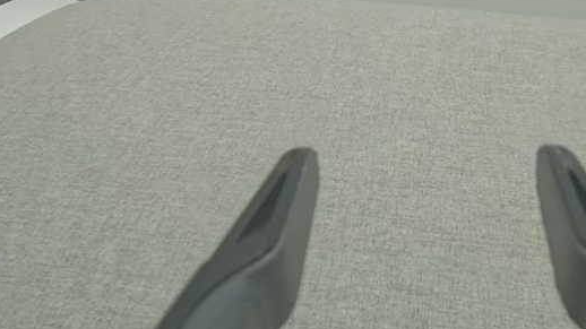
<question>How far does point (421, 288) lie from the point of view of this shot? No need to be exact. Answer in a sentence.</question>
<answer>Point (421, 288) appears at a camera distance of 0.21 m.</answer>
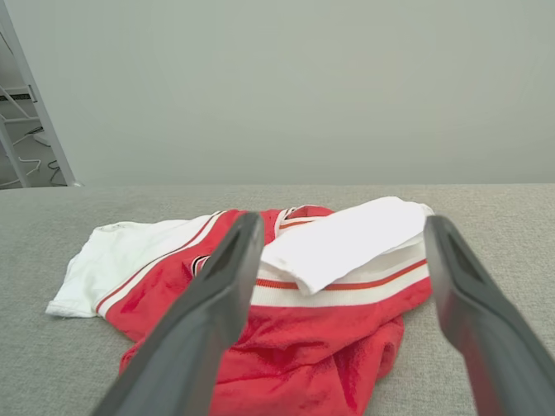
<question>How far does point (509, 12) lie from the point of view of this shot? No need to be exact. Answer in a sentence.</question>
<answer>Point (509, 12) appears at a camera distance of 0.50 m.</answer>
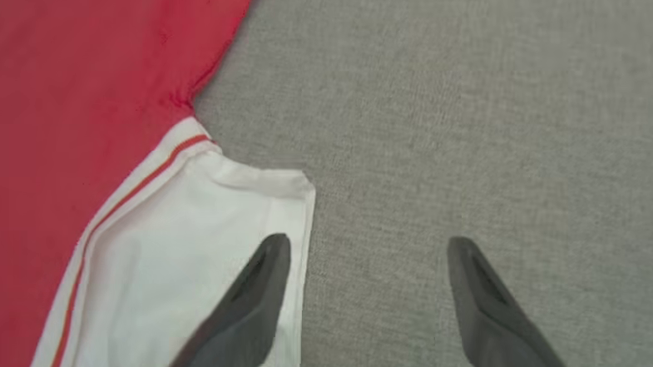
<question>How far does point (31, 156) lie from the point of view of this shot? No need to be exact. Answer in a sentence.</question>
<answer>Point (31, 156) appears at a camera distance of 0.19 m.</answer>
